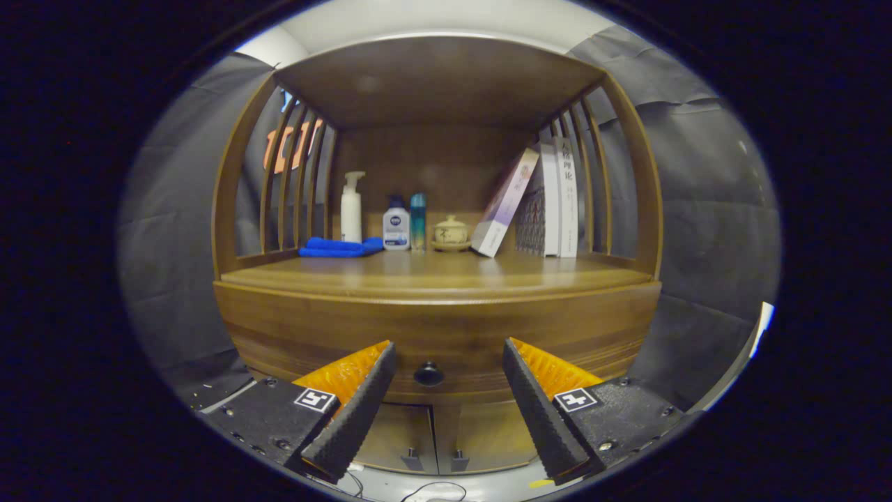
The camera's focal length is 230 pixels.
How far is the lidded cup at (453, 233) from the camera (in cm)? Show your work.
Actual span ≈ 7.7 cm
Edges: (434, 233), (469, 233)
Span in pixels = 469 − 434 = 35 px
Depth = focal length × actual span / span in pixels = 230 × 7.7 / 35 = 50.6 cm
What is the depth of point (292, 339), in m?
0.152
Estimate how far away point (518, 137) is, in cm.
53.2
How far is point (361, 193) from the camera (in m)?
0.535
